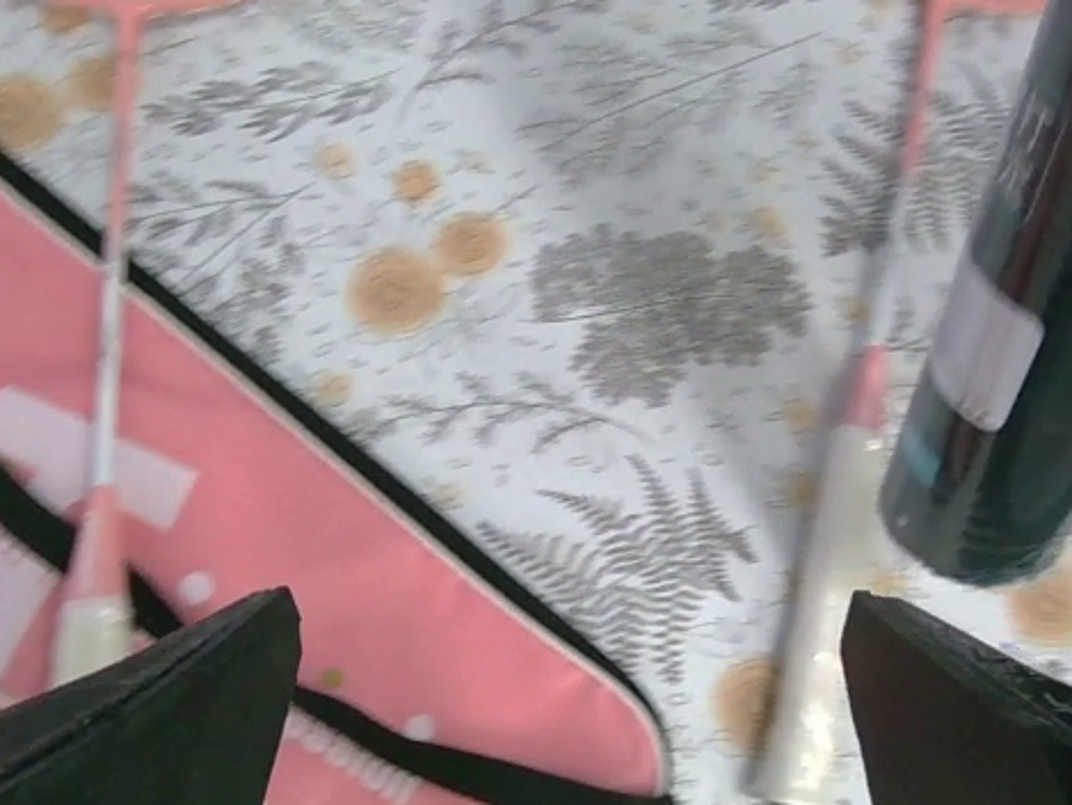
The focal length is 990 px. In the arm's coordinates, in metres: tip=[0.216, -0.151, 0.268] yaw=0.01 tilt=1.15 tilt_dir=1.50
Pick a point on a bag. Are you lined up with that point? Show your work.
Bag: at (474, 771)
Spot straight below the gripper: (475, 711)
Error right in the picture ≈ 0.000 m
Error up in the picture ≈ -0.023 m
Picture right, in the arm's axes = (cos(yaw), sin(yaw)) = (cos(0.01), sin(0.01)) = (1.000, 0.010)
Picture up, in the arm's axes = (-sin(yaw), cos(yaw)) = (-0.010, 1.000)
Move = error right × picture right + error up × picture up = 0.000 × (1.000, 0.010) + (-0.023) × (-0.010, 1.000) = (0.000, -0.023) m
New position = tip + move = (0.216, -0.151) + (0.000, -0.023) = (0.216, -0.174) m
Length of the move = √(0.000² + (-0.023)²) = 0.023 m
Lined up (within 0.02 m)? 0.023 ≥ 0.02, so no
